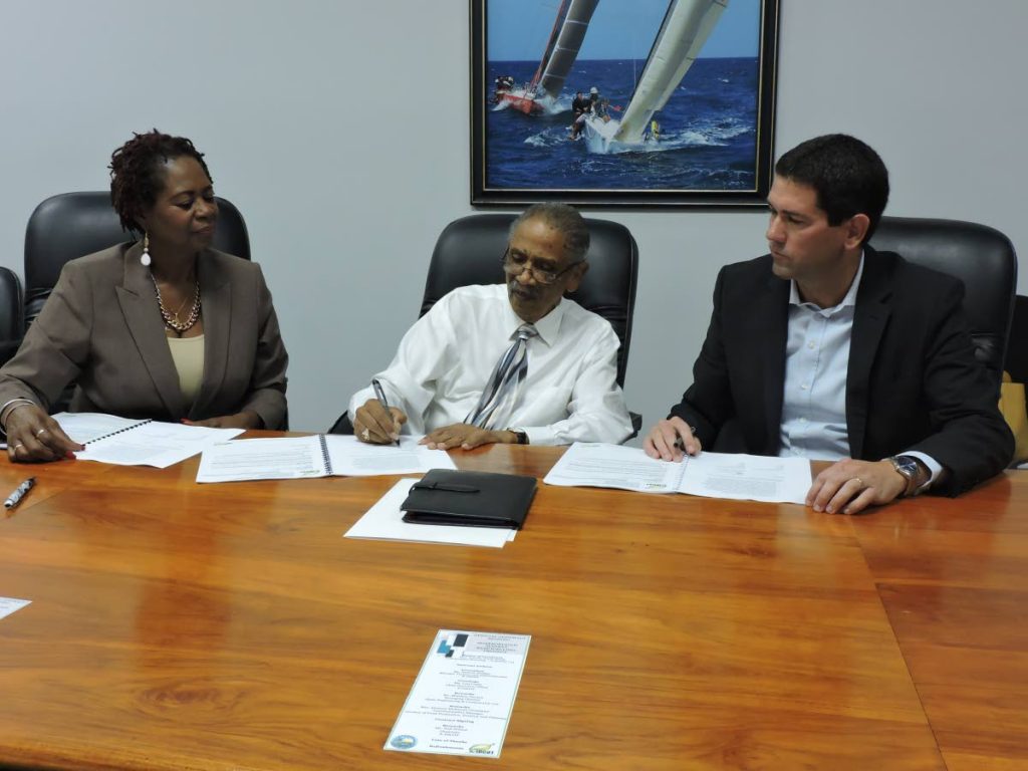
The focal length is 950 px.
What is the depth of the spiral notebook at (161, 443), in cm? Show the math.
Opposite edges: (56, 415), (239, 435)
Actual span: about 36.4 cm
Span in pixels = sqrt((239 - 56)^2 + (435 - 415)^2) = 184 px
Depth = focal length * actual span / span in pixels = 950 * 36.4 / 184 = 187.9 cm
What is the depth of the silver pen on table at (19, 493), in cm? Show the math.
Opposite edges: (34, 477), (6, 509)
Actual span: about 7.0 cm
Span in pixels = sqrt((34 - 6)^2 + (509 - 477)^2) = 43 px
Depth = focal length * actual span / span in pixels = 950 * 7.0 / 43 = 154.7 cm
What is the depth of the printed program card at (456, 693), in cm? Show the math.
Opposite edges: (383, 748), (530, 637)
Actual span: about 18.2 cm
Span in pixels = sqrt((530 - 383)^2 + (748 - 637)^2) = 184 px
Depth = focal length * actual span / span in pixels = 950 * 18.2 / 184 = 94.0 cm
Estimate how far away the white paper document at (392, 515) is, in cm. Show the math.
Opposite edges: (355, 522), (516, 534)
Actual span: about 23.6 cm
Span in pixels = sqrt((516 - 355)^2 + (534 - 522)^2) = 161 px
Depth = focal length * actual span / span in pixels = 950 * 23.6 / 161 = 139.3 cm
